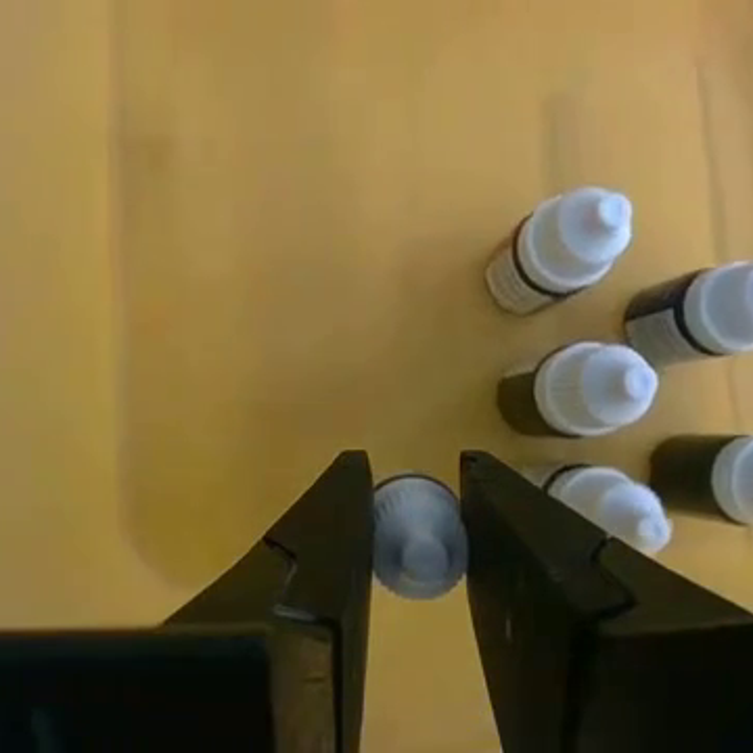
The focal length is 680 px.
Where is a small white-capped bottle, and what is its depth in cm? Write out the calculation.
Position in the image: (563, 249)
Endpoints: (528, 216), (593, 281)
Size in pixels = √((593 - 528)² + (281 - 216)²) = 92 px
True size ≈ 1.7 cm
Distance from the camera = focal length · true size / size in pixels = 680 · 1.7 / 92 = 12.6 cm
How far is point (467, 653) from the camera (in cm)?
15.3
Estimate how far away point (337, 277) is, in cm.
15.8
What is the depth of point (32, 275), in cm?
14.9
